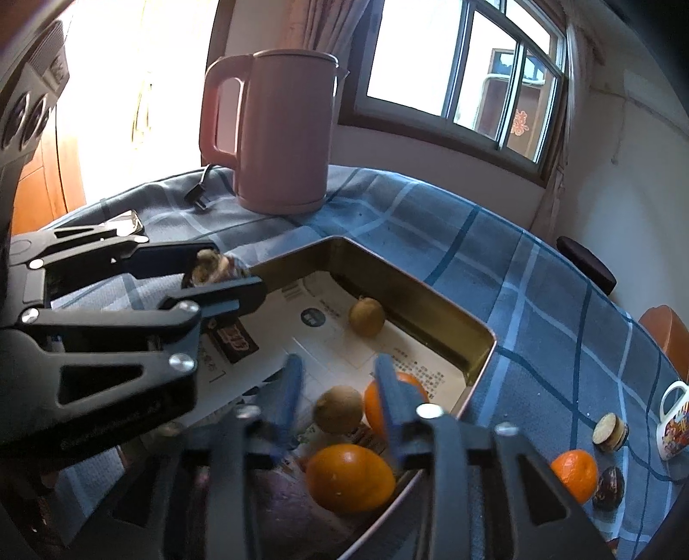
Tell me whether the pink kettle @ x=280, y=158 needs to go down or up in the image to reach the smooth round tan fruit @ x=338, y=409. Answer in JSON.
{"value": "down"}
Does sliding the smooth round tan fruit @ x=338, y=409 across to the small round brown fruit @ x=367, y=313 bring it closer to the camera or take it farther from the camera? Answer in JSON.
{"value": "farther"}
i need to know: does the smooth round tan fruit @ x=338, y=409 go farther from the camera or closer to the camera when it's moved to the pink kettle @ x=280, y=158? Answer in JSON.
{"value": "farther"}
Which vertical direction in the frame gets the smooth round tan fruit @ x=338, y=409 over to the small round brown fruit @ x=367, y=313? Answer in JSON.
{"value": "up"}
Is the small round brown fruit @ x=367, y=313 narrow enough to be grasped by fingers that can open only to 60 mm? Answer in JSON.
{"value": true}
